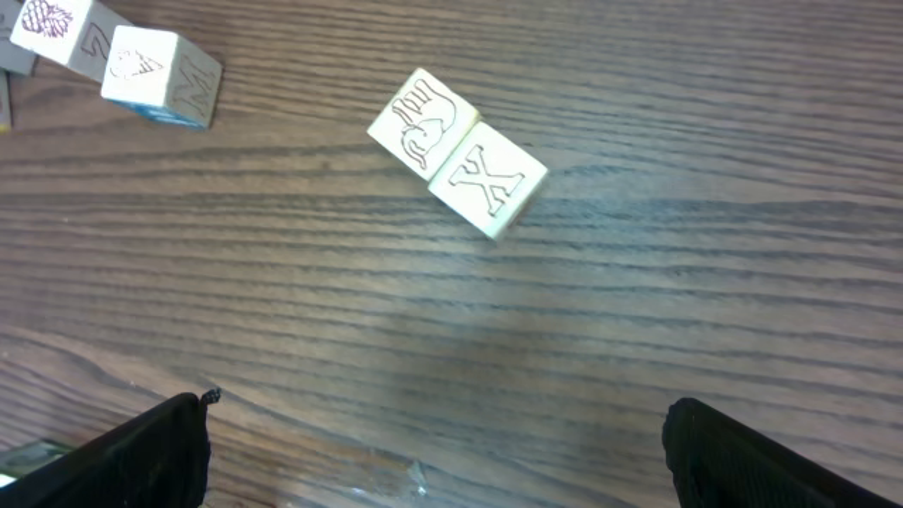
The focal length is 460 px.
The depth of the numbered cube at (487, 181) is 6.1 inches.
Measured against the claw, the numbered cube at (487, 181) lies right.
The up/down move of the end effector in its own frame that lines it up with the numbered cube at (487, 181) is 1.1 inches up.
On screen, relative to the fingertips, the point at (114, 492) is lower.
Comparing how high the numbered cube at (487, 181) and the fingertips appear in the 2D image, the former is higher.
